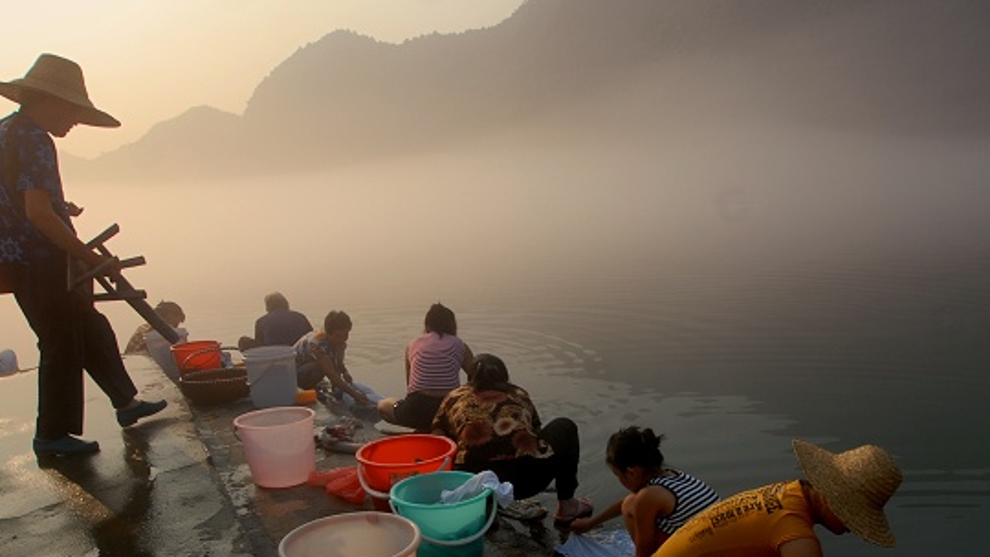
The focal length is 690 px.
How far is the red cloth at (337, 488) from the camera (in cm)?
457.8
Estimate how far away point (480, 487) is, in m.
3.645
